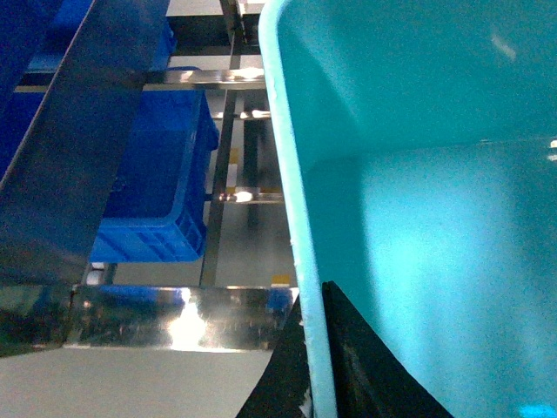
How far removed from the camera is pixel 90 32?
268 mm

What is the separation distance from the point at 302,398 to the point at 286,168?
0.139ft

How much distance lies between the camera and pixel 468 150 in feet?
0.576

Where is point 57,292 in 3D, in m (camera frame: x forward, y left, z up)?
(0.210, 0.137, -0.044)

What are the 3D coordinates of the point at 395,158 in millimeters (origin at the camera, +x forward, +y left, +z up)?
(174, -54, 30)

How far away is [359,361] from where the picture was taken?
0.224ft

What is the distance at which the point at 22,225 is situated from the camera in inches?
7.64

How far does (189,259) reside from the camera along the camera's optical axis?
60.4 centimetres

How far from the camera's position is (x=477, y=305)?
0.155m

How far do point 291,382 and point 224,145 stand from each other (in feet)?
2.367

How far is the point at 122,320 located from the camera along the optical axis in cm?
20.3

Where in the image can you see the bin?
(297, 218)

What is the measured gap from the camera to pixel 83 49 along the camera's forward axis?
25.6cm

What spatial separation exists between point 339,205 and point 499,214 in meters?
0.075

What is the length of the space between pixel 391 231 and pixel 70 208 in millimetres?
205

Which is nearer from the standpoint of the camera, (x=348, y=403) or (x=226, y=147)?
(x=348, y=403)

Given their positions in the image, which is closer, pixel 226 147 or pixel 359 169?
pixel 359 169

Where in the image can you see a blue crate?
(157, 175)

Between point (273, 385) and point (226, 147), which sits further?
point (226, 147)
